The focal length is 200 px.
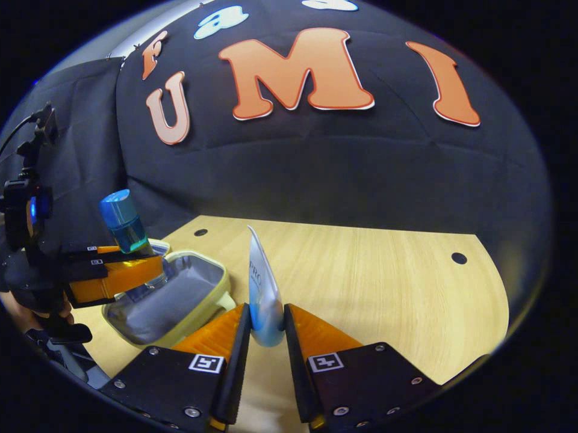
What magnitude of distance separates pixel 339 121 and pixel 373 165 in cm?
13.9

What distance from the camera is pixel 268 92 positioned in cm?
37.7

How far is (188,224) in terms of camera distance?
2.311 ft

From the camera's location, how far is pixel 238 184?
22.88 inches

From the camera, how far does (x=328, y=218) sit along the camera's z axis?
0.56 meters

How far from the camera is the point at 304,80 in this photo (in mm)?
336

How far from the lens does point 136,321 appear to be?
26.3 centimetres

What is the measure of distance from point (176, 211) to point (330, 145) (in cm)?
70.4

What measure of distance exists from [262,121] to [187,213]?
0.54 metres

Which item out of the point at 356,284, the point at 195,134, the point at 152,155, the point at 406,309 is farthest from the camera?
the point at 152,155

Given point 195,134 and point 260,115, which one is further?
point 195,134

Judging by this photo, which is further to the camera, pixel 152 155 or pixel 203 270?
pixel 152 155

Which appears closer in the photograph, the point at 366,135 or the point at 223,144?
the point at 366,135

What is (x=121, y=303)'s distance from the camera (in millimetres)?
268

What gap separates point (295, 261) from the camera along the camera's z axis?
1.476 ft

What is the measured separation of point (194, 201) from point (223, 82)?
1.654 feet

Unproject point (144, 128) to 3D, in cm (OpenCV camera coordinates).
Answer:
(-56.8, -42.2, 54.0)

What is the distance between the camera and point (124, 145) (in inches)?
24.41

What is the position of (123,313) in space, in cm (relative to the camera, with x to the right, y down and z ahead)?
(-36.7, 25.1, 25.9)

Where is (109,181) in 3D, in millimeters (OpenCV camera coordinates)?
(-842, -204, 609)

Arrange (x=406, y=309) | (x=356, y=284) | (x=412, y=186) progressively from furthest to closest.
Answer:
(x=412, y=186)
(x=356, y=284)
(x=406, y=309)

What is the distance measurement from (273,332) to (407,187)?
1.552 feet

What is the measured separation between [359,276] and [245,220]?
441 mm
